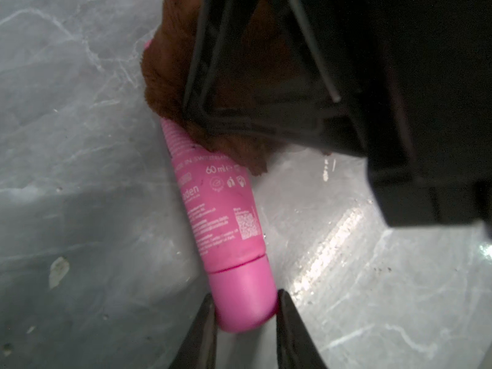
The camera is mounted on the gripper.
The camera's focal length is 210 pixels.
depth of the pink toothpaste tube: 93 mm
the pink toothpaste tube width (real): 32 mm
